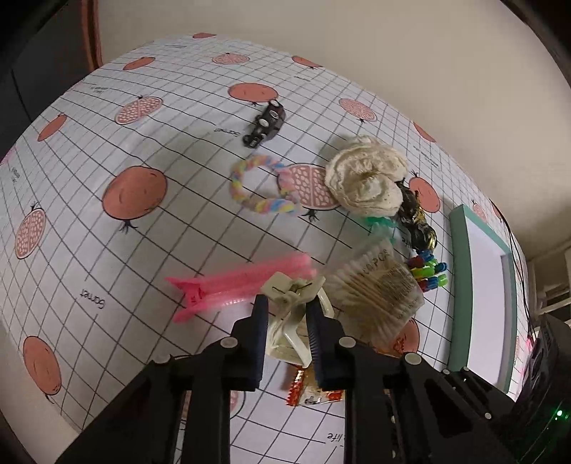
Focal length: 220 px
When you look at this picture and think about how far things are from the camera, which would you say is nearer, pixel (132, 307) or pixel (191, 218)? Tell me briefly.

Between pixel (132, 307) and pixel (191, 218), the lens is nearest to pixel (132, 307).

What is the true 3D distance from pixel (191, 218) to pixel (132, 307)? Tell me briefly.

The distance separating pixel (191, 218) and pixel (132, 307) is roughly 9.0 cm.

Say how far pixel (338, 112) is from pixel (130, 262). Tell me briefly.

The vector from pixel (338, 112) to pixel (130, 262) has a length of 33.4 cm.

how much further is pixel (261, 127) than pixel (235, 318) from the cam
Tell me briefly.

In this image, pixel (261, 127) is behind pixel (235, 318) by roughly 3.4 cm.

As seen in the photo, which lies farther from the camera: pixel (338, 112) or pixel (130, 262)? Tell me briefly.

As for pixel (338, 112) and pixel (130, 262), the farther away is pixel (338, 112).

